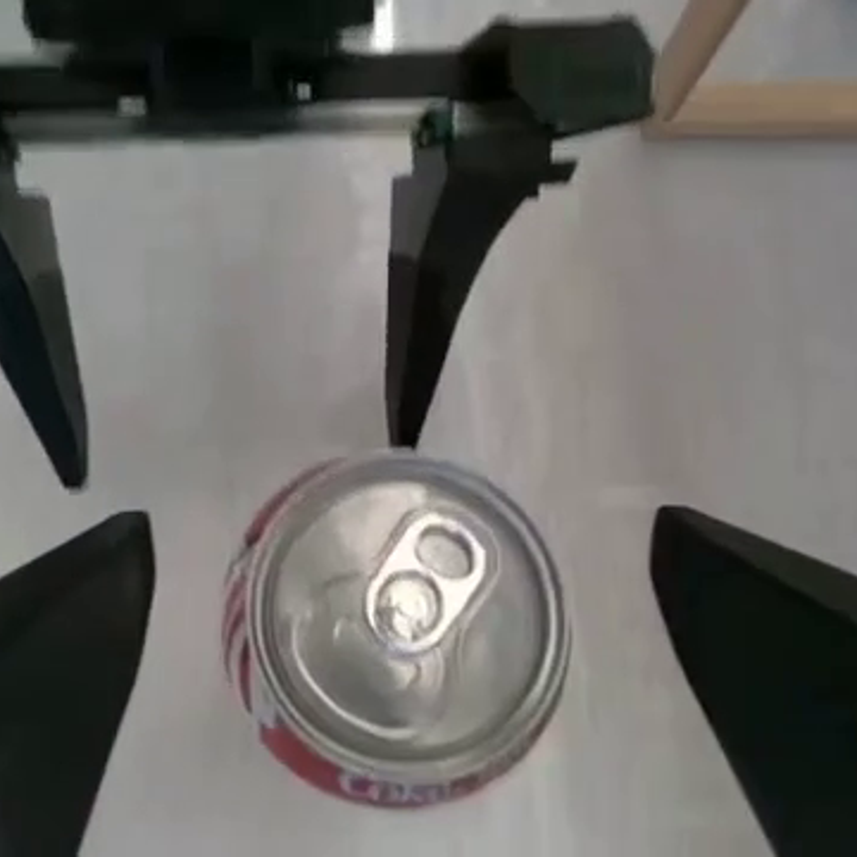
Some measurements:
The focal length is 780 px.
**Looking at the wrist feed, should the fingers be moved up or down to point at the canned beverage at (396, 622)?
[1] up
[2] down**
2

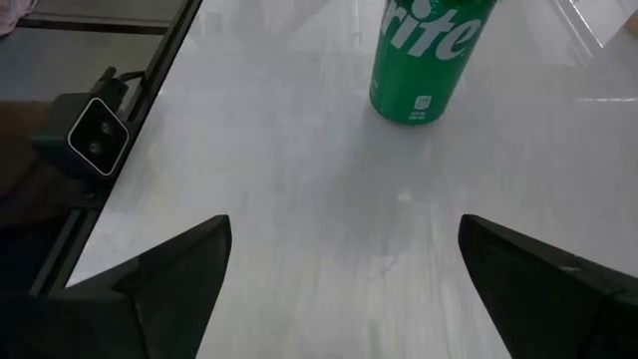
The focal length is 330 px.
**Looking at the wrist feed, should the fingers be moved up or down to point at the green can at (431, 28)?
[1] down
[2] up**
2

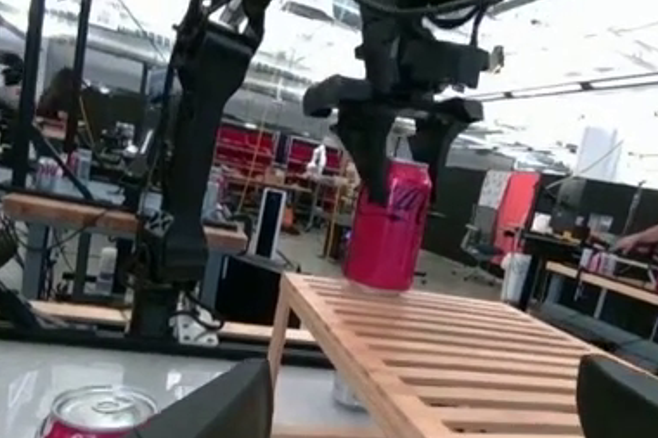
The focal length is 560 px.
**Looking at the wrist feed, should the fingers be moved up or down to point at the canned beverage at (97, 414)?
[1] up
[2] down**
2

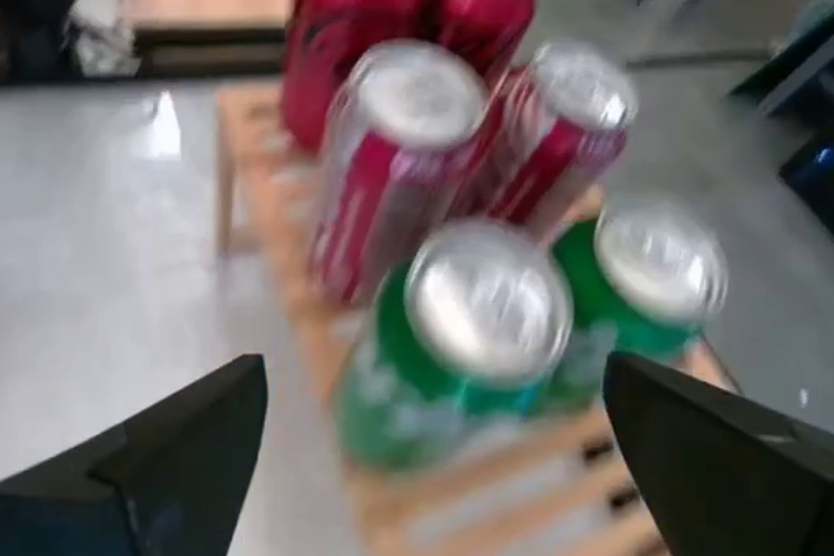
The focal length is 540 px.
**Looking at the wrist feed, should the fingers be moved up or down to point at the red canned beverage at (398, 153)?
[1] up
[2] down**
1

